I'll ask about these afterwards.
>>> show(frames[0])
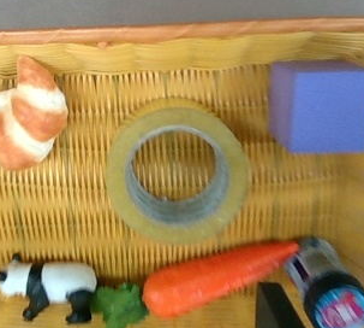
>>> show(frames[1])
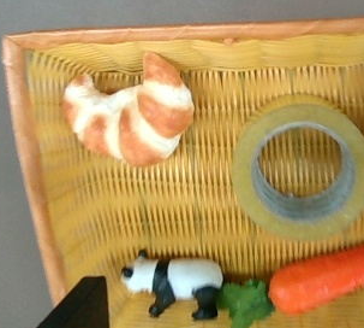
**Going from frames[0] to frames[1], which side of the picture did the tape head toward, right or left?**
right

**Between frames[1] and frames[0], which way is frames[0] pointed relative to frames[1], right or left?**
right

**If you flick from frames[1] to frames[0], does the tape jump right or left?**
left

